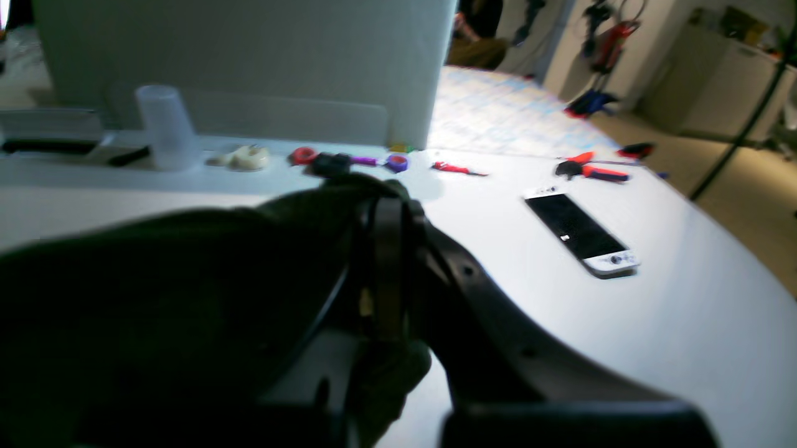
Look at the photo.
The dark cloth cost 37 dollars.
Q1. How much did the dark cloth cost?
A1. 37 dollars

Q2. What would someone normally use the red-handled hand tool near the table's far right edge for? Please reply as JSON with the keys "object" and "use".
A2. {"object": "red-handled hand tool", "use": "gripping or cutting things by hand"}

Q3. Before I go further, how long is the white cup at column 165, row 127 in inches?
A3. Around 5.8 in

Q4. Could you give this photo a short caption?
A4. Gripper holding dark cloth over a cluttered table

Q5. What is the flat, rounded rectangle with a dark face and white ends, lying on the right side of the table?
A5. A smartphone

